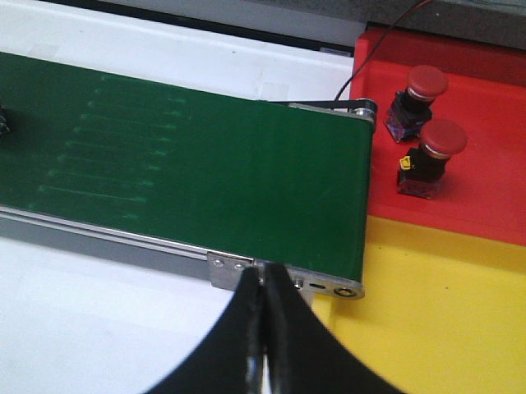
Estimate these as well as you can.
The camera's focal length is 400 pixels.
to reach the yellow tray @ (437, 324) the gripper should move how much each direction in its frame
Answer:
14.1 centimeters to the right, 15.2 centimeters down, 17.7 centimeters forward
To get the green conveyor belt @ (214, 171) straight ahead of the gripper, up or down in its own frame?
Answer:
down
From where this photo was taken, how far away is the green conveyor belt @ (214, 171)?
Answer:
32.4 centimeters
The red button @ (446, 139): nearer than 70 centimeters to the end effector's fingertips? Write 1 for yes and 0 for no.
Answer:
1
